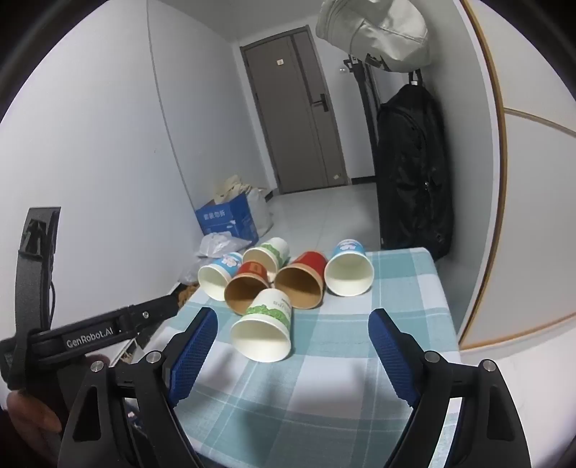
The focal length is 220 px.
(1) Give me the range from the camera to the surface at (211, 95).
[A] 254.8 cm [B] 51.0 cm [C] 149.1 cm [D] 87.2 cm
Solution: C
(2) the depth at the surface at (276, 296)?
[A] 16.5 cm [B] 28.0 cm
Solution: B
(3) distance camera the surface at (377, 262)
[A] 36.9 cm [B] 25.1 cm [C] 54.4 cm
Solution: A
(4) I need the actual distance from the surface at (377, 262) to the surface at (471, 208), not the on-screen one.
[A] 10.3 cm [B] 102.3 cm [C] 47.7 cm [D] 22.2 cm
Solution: D
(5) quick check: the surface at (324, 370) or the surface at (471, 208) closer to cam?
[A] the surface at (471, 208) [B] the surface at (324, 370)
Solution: B
